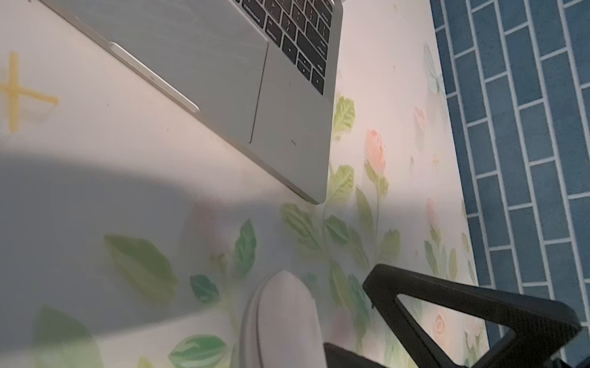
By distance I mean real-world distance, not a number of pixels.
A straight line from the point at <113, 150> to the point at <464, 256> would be 0.530 m long.
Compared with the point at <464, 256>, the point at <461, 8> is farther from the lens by 0.143 m.
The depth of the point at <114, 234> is 0.168 m.
